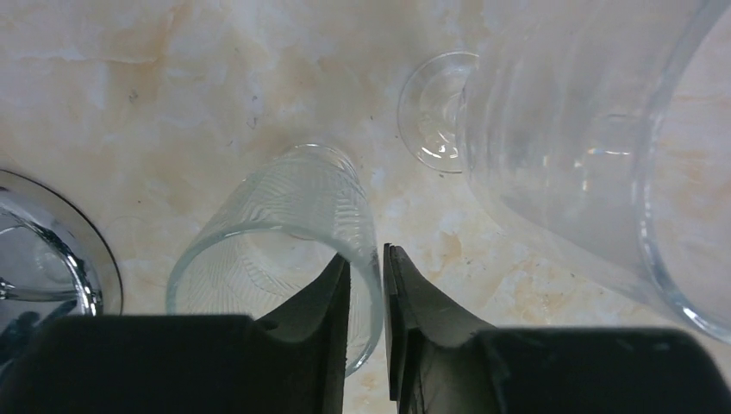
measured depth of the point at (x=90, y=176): 21.3 cm
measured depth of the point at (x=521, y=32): 20.6 cm
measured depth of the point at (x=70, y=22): 19.1 cm
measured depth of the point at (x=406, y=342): 7.7 cm
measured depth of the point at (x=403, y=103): 21.2 cm
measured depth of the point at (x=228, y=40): 19.8 cm
